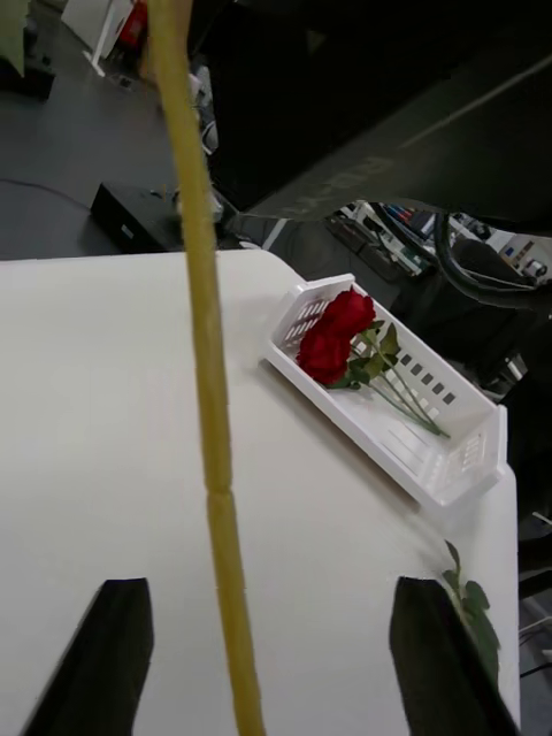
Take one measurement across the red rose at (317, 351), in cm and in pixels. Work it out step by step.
Physical span ~ 7.6 cm
Edges: (301, 343), (346, 366)
Apparent span = sqrt((346 - 301)**2 + (366 - 343)**2) = 51 px
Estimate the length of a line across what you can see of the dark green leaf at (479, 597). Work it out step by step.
Physical span ~ 3.7 cm
Edges: (466, 584), (488, 606)
Apparent span = sqrt((488 - 466)**2 + (606 - 584)**2) = 31 px
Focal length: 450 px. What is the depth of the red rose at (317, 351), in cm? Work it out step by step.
Distance from the camera = focal length * physical span / apparent span = 450 * 7.6 / 51 = 67.1 cm
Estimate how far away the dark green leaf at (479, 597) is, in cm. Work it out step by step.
Distance from the camera = focal length * physical span / apparent span = 450 * 3.7 / 31 = 53.7 cm
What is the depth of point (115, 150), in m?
3.11
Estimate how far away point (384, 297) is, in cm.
396.8
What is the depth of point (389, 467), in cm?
59.5
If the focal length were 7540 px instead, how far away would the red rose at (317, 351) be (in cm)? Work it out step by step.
Distance from the camera = focal length * physical span / apparent span = 7540 * 7.6 / 51 = 1123.6 cm
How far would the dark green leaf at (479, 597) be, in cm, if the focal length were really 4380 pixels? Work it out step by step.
Distance from the camera = focal length * physical span / apparent span = 4380 * 3.7 / 31 = 522.8 cm
